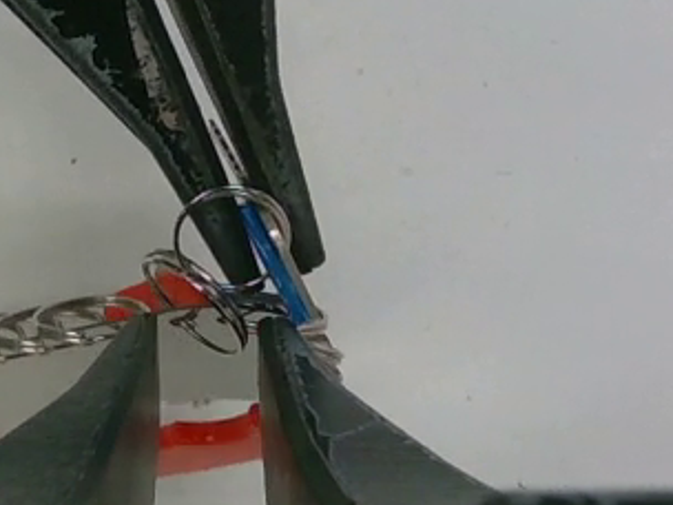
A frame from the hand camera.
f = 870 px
Q: Between point <105, 127> and point <195, 127>, which is nearer the lens? Tell me briefly.
A: In the depth comparison of point <195, 127> and point <105, 127>, the closer one is point <195, 127>.
Q: which one closer to camera, point <302, 151> or point <651, 109>? Tell me briefly.
A: Between point <302, 151> and point <651, 109>, the one closer to the camera is point <302, 151>.
Q: depth of point <224, 244>
No need to be exact. Tell me briefly.
A: The z-distance from the camera to point <224, 244> is 13 centimetres.
